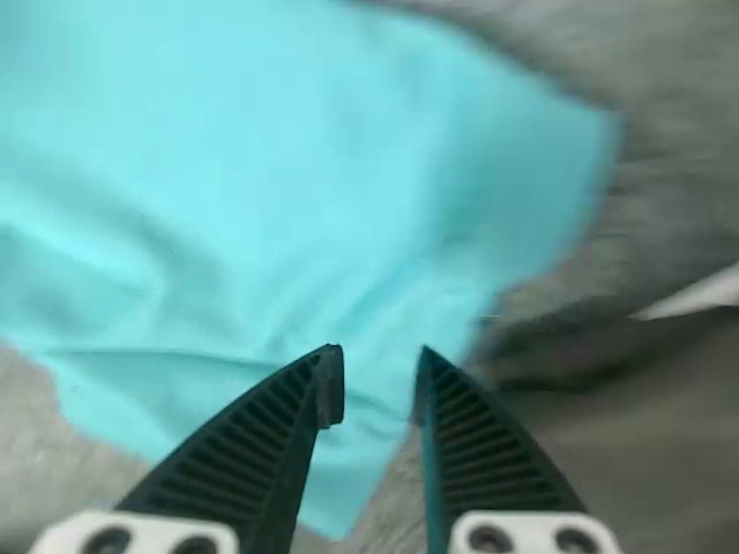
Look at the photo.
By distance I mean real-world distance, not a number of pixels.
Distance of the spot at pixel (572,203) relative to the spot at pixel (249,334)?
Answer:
I get 4.8 inches.
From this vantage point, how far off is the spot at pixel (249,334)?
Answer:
Approximately 7.7 inches.
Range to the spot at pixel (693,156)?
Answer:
6.4 inches or so.
